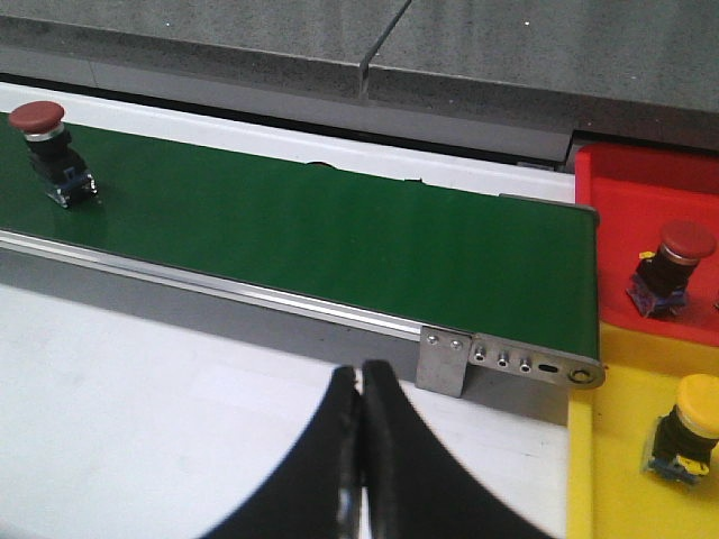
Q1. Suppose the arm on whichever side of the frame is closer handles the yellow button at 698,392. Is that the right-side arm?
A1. yes

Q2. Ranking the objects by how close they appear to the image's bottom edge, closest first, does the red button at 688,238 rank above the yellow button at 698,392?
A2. no

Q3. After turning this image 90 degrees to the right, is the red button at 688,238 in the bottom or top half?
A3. bottom

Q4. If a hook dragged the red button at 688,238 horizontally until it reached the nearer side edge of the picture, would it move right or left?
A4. right

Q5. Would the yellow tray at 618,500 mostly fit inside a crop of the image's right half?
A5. yes

